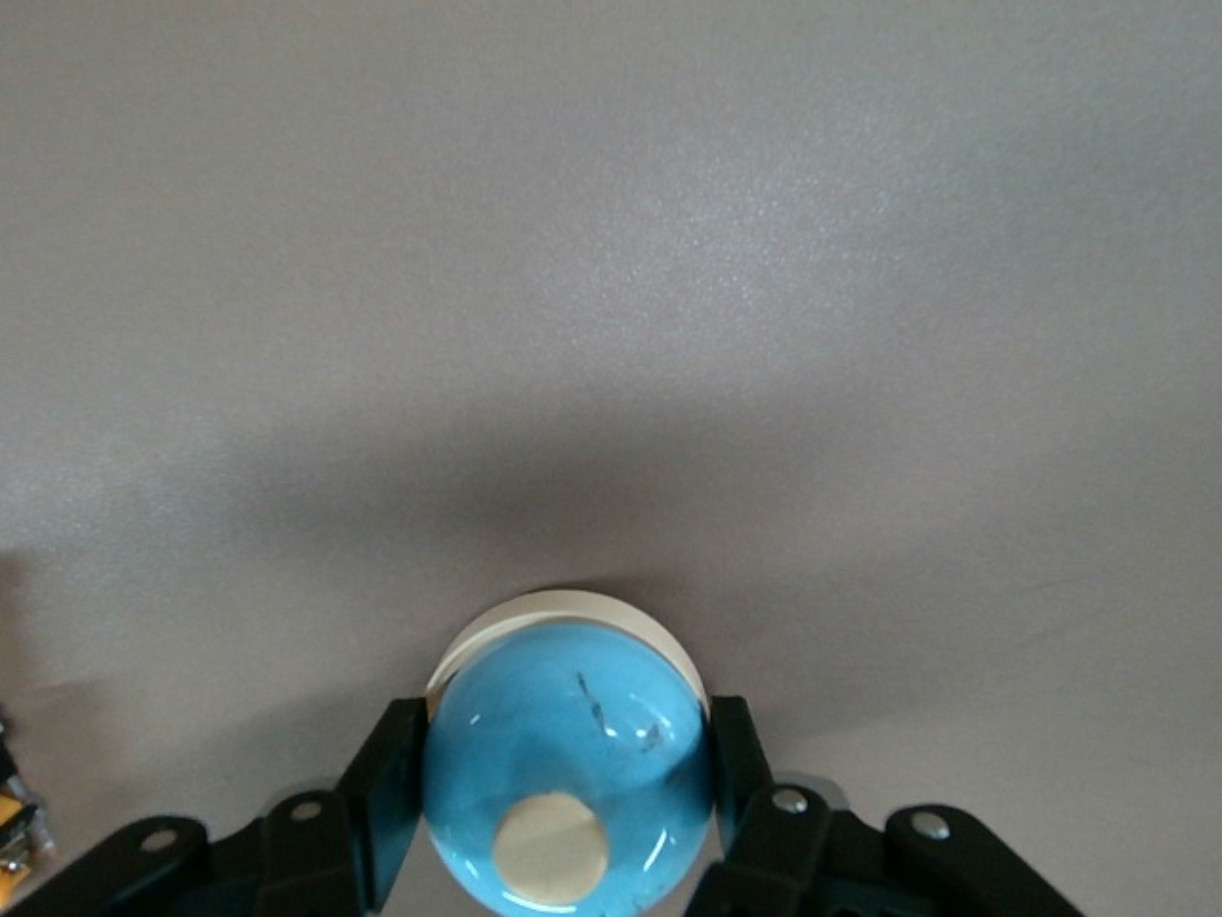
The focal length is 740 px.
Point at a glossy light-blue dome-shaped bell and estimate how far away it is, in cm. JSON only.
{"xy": [566, 749], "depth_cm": 12.7}
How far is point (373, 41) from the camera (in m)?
0.151
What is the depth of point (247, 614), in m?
0.167
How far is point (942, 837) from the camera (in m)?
0.101
